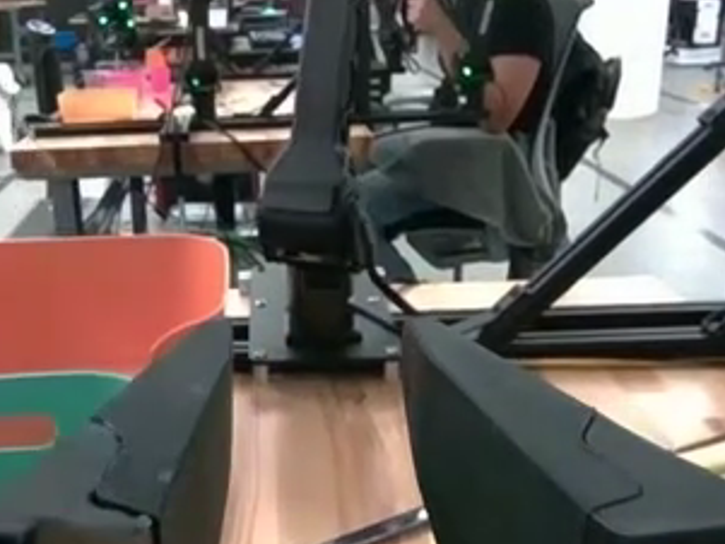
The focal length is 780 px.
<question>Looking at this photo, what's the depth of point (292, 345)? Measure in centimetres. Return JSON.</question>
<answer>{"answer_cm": 66}</answer>
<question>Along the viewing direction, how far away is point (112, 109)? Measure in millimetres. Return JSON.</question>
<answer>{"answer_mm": 1849}</answer>
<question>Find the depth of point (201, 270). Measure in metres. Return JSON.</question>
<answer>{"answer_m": 0.60}</answer>
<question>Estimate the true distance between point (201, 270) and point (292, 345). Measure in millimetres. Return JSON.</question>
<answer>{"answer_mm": 110}</answer>
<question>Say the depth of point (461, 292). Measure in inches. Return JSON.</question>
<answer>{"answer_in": 31}</answer>
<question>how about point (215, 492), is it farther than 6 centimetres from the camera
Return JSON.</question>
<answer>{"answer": true}</answer>
